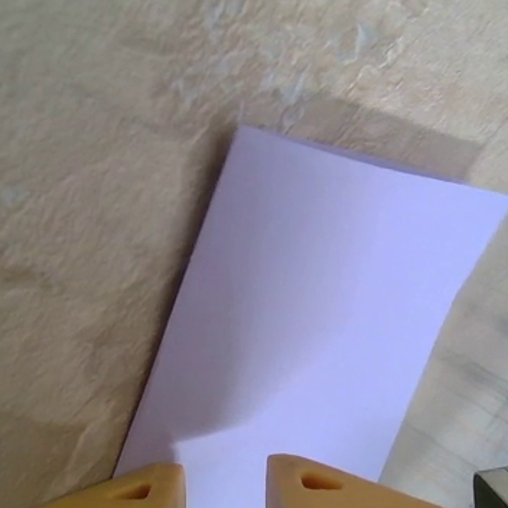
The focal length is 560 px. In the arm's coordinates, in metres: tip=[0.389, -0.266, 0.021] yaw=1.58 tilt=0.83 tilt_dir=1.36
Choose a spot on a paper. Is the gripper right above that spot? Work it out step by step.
Paper: at (334, 257)
Where the gripper would land: (212, 473)
Gap right in the picture ≈ 0.024 m
Gap up in the picture ≈ 0.034 m
Picture right, in the arm's axes = (cos(yaw), sin(yaw)) = (cos(1.58), sin(1.58)) = (-0.009, 1.000)
Picture up, in the arm's axes = (-sin(yaw), cos(yaw)) = (-1.000, -0.009)
Move = gap right × picture right + gap up × picture up = 0.024 × (-0.009, 1.000) + 0.034 × (-1.000, -0.009) = (-0.034, 0.024) m
Goal = tip + move = (0.389, -0.266) + (-0.034, 0.024) = (0.355, -0.242) m
Distance to move = √((-0.034)² + 0.024²) = 0.042 m
Lined up (within 0.02 m)? 0.042 ≥ 0.02, so no
